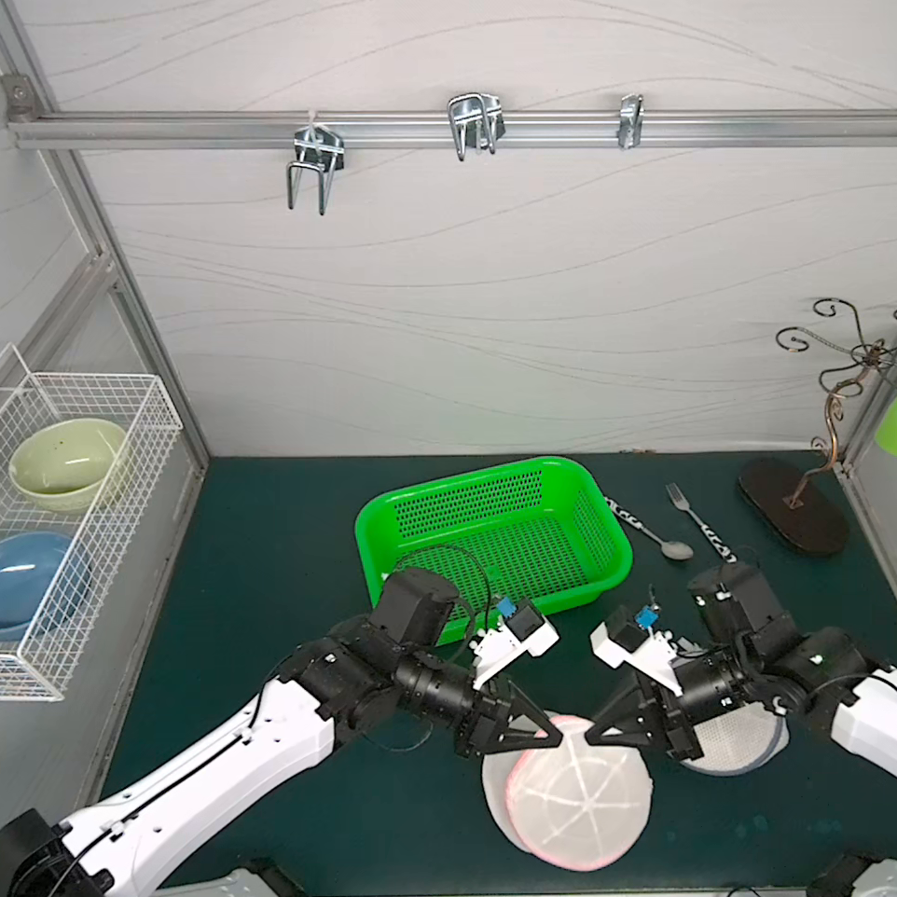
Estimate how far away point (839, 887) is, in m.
0.659
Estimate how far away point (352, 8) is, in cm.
75.2
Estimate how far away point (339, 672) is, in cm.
56.1
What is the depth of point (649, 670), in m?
0.626
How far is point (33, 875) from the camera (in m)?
0.437
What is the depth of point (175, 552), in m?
1.130
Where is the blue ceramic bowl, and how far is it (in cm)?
(0, 587), 66.3 cm
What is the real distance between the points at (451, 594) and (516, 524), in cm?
52.8
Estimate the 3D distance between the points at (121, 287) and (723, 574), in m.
0.907
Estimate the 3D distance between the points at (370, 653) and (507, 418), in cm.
66.9
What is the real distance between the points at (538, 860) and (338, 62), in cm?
91.1
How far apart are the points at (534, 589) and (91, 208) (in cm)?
79.9
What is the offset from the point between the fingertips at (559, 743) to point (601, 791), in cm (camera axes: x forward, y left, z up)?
0.9, -4.2, -5.0
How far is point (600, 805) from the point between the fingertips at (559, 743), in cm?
7.7
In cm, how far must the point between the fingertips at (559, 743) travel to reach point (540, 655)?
9.9
